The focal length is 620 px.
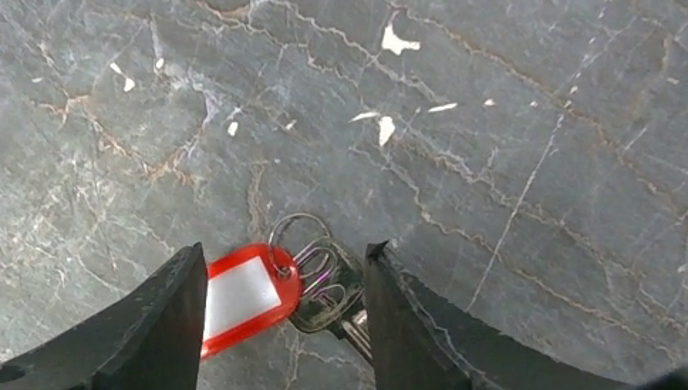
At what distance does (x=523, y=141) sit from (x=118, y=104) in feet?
0.37

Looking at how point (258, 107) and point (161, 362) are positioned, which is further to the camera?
point (258, 107)

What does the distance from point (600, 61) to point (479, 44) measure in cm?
3.5

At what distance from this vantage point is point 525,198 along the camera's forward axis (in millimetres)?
176

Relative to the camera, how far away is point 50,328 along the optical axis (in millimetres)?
160

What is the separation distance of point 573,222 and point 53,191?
0.14m

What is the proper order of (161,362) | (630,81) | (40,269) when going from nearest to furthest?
(161,362)
(40,269)
(630,81)

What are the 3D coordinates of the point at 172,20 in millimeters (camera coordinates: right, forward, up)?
(-48, 168, 49)

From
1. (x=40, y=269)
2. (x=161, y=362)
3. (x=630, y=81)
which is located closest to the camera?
(x=161, y=362)

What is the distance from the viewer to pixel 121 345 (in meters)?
0.08

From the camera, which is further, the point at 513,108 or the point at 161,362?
the point at 513,108

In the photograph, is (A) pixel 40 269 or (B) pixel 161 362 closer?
(B) pixel 161 362

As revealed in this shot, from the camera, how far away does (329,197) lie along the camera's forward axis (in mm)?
170

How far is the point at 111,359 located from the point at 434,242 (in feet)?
0.36

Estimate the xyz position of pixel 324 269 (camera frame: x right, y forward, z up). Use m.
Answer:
(-0.006, 0.168, -0.020)

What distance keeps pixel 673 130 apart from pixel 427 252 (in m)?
0.08

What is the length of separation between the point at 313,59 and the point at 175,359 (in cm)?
9.9

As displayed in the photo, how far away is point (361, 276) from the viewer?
6.66 inches

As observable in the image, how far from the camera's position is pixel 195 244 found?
150mm

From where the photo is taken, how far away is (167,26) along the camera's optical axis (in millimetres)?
167

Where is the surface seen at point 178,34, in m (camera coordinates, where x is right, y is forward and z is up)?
(-0.046, 0.168, 0.045)

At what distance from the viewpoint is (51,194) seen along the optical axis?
0.16m

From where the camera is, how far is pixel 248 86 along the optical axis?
0.555ft
